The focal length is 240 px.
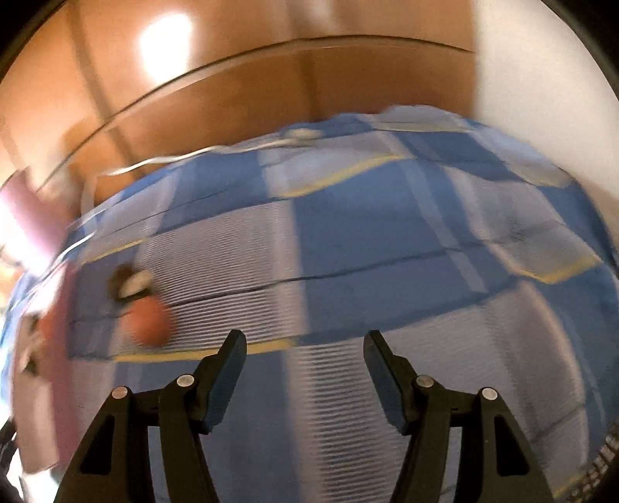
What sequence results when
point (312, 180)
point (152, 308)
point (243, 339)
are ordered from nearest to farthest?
point (243, 339) < point (152, 308) < point (312, 180)

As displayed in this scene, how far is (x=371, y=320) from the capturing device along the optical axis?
0.449ft

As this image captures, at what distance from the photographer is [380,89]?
0.327m

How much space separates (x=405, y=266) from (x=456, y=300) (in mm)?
44

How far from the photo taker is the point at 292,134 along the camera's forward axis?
28.0 centimetres

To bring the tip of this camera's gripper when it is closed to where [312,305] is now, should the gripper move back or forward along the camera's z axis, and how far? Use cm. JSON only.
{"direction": "forward", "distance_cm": 2.1}

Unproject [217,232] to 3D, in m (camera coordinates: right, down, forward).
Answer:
(-0.085, -0.036, 0.218)

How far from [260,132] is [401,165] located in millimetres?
296

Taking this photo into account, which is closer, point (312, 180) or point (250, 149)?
point (312, 180)

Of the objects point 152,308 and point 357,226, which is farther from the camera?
point 357,226

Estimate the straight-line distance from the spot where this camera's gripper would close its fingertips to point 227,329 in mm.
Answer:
57

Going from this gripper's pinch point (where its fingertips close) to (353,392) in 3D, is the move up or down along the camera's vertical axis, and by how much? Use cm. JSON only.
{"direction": "down", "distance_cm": 2.8}

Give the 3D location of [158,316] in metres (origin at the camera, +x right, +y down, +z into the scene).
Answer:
(-0.101, 0.032, 0.139)

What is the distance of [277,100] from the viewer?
1.089 feet

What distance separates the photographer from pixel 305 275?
16.6 centimetres

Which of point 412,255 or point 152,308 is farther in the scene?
point 412,255

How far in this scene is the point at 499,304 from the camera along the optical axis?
4.70 inches

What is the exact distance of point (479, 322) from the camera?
11.8 centimetres

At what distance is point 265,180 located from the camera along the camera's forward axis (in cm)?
24.2

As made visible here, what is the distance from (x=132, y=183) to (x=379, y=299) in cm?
49.8

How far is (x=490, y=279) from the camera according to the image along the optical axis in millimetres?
131

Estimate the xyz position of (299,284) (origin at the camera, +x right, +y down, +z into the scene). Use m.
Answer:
(-0.004, 0.010, 0.162)

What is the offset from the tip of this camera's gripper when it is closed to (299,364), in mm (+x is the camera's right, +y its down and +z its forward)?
(-4, 17, -3)

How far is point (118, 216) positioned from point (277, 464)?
413mm

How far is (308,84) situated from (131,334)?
427 mm

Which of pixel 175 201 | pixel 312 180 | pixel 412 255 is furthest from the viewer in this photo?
pixel 175 201

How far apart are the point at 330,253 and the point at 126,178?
0.486m
